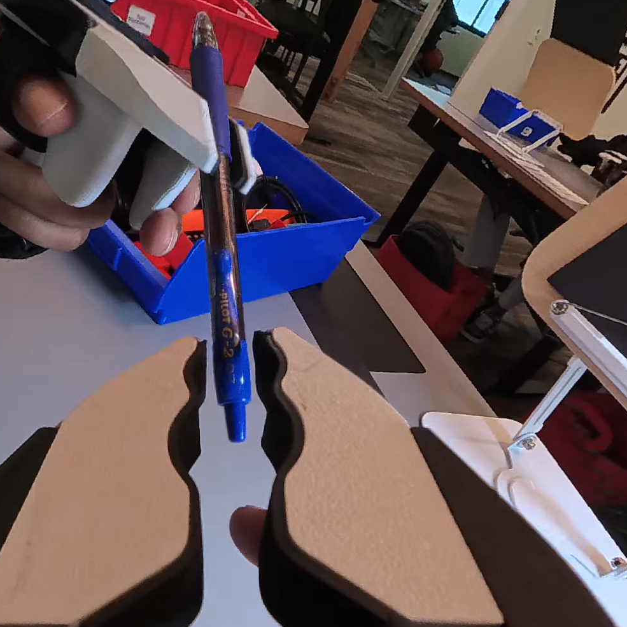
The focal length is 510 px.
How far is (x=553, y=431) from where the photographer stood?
1.719m

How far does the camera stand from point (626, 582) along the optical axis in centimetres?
47.5

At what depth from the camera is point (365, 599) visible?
0.206 feet

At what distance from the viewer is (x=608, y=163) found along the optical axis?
2.213 m

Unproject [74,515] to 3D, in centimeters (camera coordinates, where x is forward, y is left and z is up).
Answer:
(6.9, 3.6, -3.1)

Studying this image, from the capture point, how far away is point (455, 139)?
7.454 ft

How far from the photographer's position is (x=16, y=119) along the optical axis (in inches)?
6.93

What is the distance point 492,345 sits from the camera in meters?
2.548

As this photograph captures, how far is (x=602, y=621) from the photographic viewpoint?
6.5 centimetres

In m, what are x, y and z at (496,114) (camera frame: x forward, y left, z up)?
(2.492, -0.743, 0.824)

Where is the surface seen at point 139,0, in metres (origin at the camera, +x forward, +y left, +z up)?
(0.796, 0.270, 0.458)

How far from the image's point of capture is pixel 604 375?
16.61 inches
